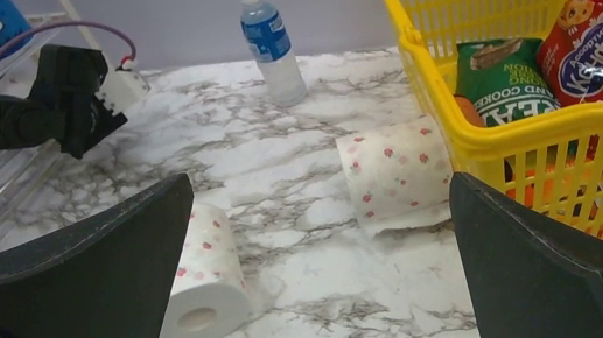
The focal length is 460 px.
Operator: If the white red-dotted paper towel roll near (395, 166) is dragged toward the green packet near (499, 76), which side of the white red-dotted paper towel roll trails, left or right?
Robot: left
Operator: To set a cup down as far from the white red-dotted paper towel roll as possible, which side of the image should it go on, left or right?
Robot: left
